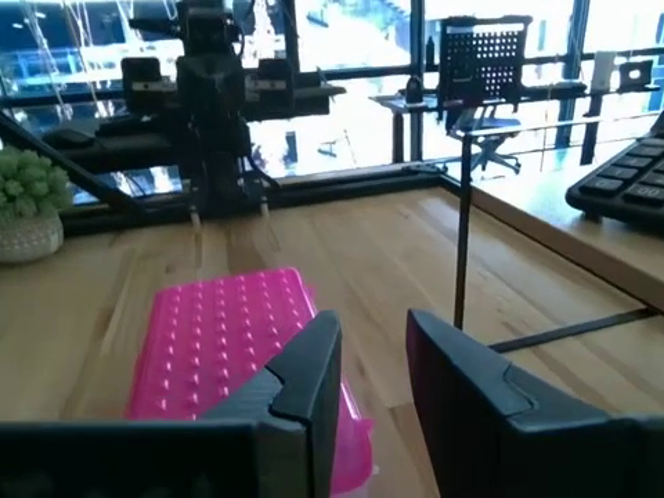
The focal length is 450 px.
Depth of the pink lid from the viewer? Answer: Approx. 31.4 centimetres
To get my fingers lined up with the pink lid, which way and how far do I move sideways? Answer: 8.9 centimetres left
